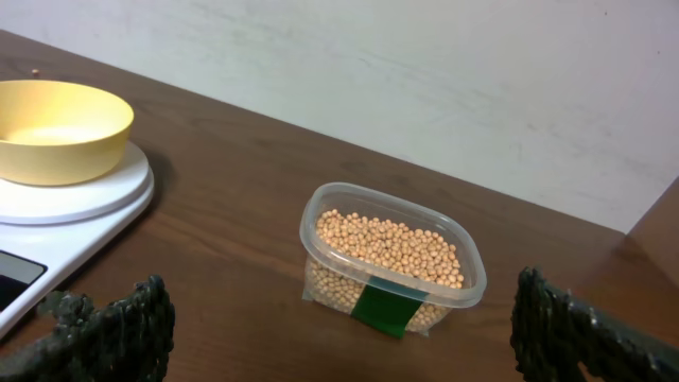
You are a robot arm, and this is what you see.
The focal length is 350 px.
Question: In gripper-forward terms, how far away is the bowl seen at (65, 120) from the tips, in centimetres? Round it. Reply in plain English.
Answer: Roughly 25 cm.

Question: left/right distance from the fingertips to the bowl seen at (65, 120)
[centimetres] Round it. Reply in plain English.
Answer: Best guess: 26 cm left.

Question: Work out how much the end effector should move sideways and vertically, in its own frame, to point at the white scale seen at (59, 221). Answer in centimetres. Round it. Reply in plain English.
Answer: It's 21 cm left and 6 cm down in the gripper's frame.

